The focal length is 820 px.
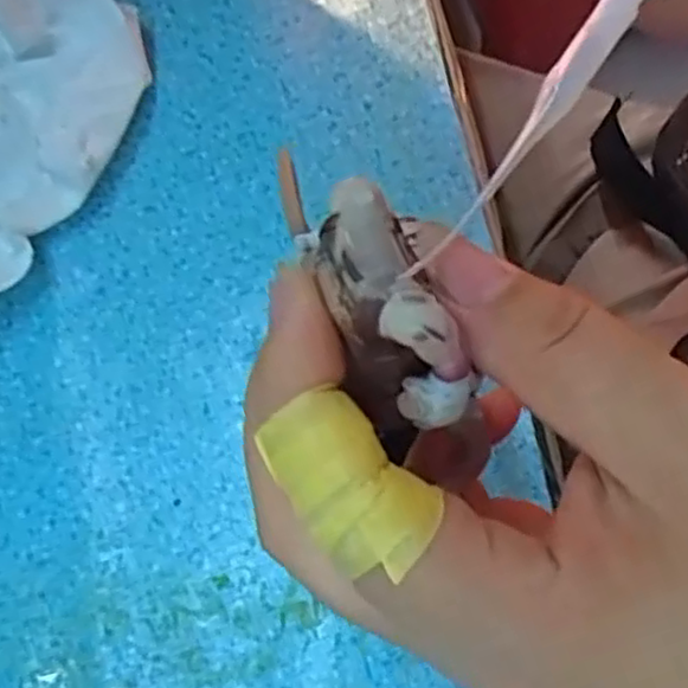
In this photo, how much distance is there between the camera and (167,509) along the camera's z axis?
0.781 feet

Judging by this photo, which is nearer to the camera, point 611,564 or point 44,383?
point 611,564

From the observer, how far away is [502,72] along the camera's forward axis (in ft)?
1.68

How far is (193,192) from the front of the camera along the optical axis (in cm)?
27.3

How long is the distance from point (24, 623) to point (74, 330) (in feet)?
0.29

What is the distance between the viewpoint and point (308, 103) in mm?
281

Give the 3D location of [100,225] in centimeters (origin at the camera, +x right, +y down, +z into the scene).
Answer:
(-7.8, -3.7, 27.2)

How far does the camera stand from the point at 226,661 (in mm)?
222

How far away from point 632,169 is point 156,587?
0.33 meters

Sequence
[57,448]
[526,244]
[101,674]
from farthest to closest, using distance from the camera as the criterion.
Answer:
[526,244] > [57,448] > [101,674]

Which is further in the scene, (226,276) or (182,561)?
(226,276)

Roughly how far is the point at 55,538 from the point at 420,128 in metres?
0.17

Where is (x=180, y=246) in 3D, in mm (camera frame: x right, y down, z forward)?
(-51, -30, 267)

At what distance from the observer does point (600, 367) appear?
0.431 feet

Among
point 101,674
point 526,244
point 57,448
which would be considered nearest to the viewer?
point 101,674

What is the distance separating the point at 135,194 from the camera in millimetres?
275

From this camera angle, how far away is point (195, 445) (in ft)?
0.80

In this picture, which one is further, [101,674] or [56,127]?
[56,127]

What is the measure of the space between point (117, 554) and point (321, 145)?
14.3 cm

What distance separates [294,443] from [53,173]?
0.17 metres

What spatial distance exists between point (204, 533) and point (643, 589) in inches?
5.67

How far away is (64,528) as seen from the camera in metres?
0.24

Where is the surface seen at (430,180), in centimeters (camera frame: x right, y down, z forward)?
(2.8, -5.2, 26.8)
